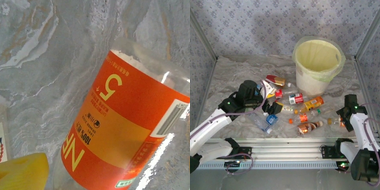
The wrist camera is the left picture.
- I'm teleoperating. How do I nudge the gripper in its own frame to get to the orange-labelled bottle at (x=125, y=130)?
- 0.3 cm to the right / 1.9 cm up / 0.1 cm forward
